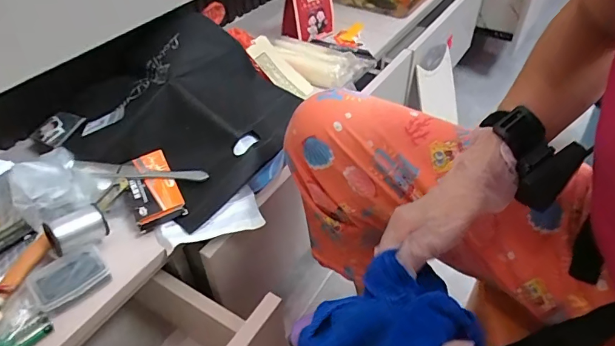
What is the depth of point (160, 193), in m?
0.564
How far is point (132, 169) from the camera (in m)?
0.576
